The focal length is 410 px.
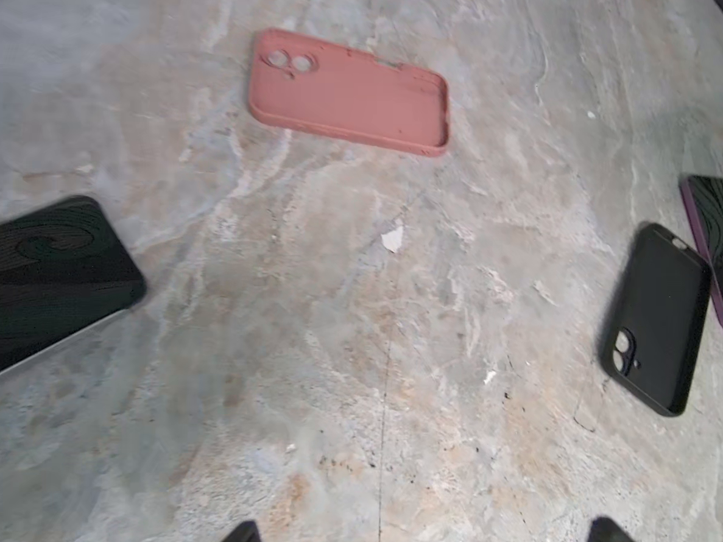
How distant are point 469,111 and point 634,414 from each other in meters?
0.264

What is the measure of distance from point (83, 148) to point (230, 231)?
9.9 cm

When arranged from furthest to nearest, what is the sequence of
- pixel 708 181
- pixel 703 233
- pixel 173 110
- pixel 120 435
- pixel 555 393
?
1. pixel 708 181
2. pixel 703 233
3. pixel 173 110
4. pixel 555 393
5. pixel 120 435

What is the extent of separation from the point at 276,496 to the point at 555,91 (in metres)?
0.394

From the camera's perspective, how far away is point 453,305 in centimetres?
28.2

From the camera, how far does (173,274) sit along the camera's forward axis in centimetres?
26.4

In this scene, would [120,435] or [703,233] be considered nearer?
[120,435]

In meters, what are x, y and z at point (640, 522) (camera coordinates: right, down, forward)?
(0.189, 0.159, 0.241)

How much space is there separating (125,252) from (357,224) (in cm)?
13.7

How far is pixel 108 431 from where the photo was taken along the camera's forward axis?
0.228 meters

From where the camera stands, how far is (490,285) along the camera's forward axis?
0.292 meters

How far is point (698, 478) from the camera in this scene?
258 mm

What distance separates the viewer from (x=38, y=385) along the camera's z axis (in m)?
0.233

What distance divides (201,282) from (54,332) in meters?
0.072

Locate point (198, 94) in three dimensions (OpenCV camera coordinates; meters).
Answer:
(-0.109, -0.113, 0.315)

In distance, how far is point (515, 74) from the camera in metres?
0.381

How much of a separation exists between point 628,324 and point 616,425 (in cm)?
7.8

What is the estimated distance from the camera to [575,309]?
0.296m

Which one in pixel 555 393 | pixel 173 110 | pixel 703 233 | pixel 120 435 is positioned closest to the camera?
pixel 120 435

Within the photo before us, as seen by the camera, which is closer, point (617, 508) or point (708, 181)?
point (617, 508)

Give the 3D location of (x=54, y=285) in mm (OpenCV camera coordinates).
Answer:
(-161, 9, 247)

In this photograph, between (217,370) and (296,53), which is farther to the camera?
(296,53)

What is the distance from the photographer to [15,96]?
0.961 feet
